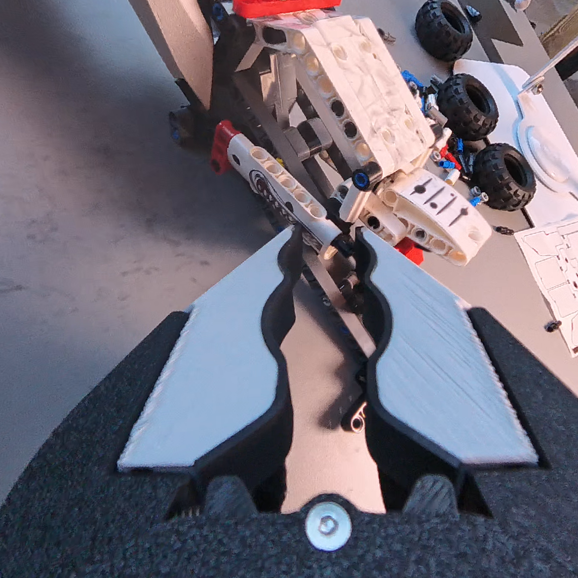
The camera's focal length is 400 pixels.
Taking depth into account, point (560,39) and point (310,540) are 282.4 cm apart.
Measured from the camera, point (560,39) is 196.7 cm away.
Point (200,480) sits 6.6 cm from the camera.
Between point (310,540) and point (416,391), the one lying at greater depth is point (416,391).
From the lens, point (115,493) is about 6.4 cm away.
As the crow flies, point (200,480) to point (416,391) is 4.0 cm.
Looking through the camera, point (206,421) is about 7.2 cm away.
